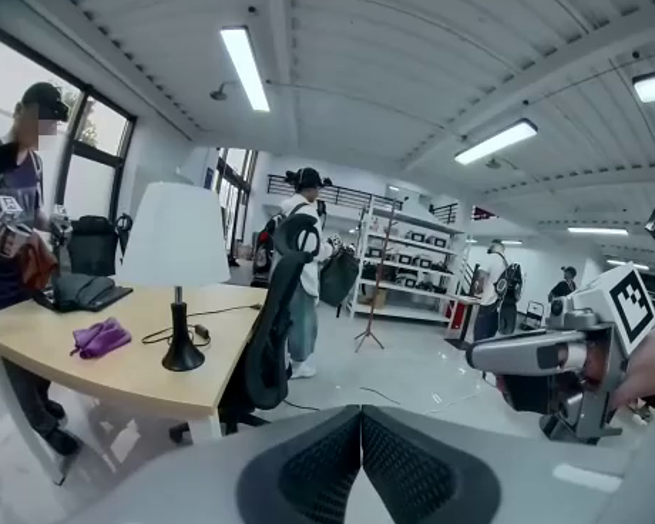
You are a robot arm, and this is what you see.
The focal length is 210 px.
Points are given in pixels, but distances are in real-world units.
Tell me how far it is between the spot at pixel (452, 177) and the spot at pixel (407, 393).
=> My estimate is 4.02 meters.
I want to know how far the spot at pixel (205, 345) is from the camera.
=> Looks like 0.49 meters.
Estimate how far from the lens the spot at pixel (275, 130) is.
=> Roughly 3.40 meters.
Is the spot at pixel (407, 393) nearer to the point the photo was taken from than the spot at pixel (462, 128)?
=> yes
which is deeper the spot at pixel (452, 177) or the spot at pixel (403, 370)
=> The spot at pixel (452, 177) sits farther back.
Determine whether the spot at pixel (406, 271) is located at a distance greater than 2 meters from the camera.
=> yes
